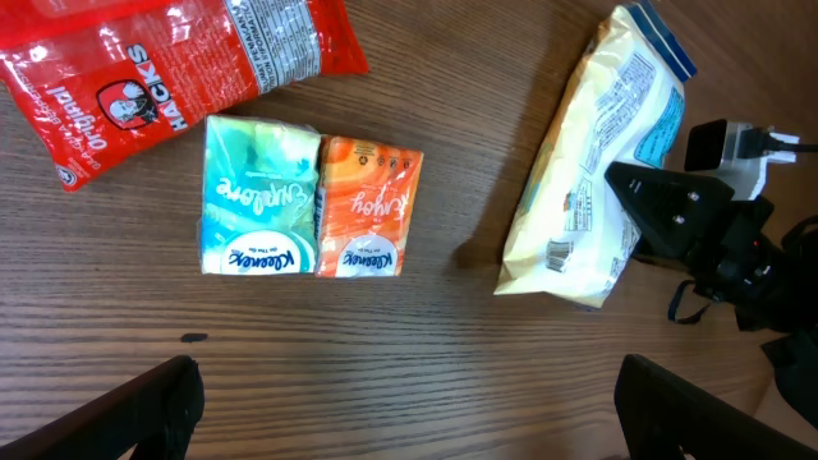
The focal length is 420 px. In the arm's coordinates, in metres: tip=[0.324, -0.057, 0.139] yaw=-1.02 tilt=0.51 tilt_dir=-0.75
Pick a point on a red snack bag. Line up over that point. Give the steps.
Red snack bag: pixel (123, 68)
Spot straight below the gripper: (287, 229)
Offset right in the picture: about -0.055 m
Offset up in the picture: about 0.070 m
Picture right, in the arm's axes = (cos(yaw), sin(yaw)) = (cos(-1.02), sin(-1.02)) = (0.523, -0.852)
Picture up, in the arm's axes = (-sin(yaw), cos(yaw)) = (0.852, 0.523)
Move = offset right * picture right + offset up * picture up = -0.055 * (0.523, -0.852) + 0.070 * (0.852, 0.523) = (0.031, 0.083) m
Goal = tip + move = (0.324, -0.057) + (0.031, 0.083) = (0.355, 0.026) m
Distance to move = sqrt(0.031^2 + 0.083^2) = 0.089 m
Lined up before moving (within 0.02 m)? 0.089 >= 0.02, so no
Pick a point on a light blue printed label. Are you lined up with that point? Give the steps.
Light blue printed label: pixel (657, 142)
Spot straight below the gripper: (287, 229)
Offset right in the picture: about 0.285 m
Offset up in the picture: about 0.029 m
Picture right, in the arm's axes = (cos(yaw), sin(yaw)) = (cos(-1.02), sin(-1.02)) = (0.523, -0.852)
Picture up, in the arm's axes = (-sin(yaw), cos(yaw)) = (0.852, 0.523)
Move = offset right * picture right + offset up * picture up = 0.285 * (0.523, -0.852) + 0.029 * (0.852, 0.523) = (0.174, -0.228) m
Goal = tip + move = (0.324, -0.057) + (0.174, -0.228) = (0.498, -0.285) m
Distance to move = sqrt(0.174^2 + (-0.228)^2) = 0.287 m
Lined up (within 0.02 m)? 0.287 >= 0.02, so no
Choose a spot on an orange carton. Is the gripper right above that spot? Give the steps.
Orange carton: pixel (371, 171)
Spot straight below the gripper: (287, 229)
Offset right in the picture: about 0.046 m
Offset up in the picture: about 0.023 m
Picture right, in the arm's axes = (cos(yaw), sin(yaw)) = (cos(-1.02), sin(-1.02)) = (0.523, -0.852)
Picture up, in the arm's axes = (-sin(yaw), cos(yaw)) = (0.852, 0.523)
Move = offset right * picture right + offset up * picture up = 0.046 * (0.523, -0.852) + 0.023 * (0.852, 0.523) = (0.044, -0.027) m
Goal = tip + move = (0.324, -0.057) + (0.044, -0.027) = (0.368, -0.084) m
Distance to move = sqrt(0.044^2 + (-0.027)^2) = 0.052 m
Lined up (within 0.02 m)? 0.052 >= 0.02, so no
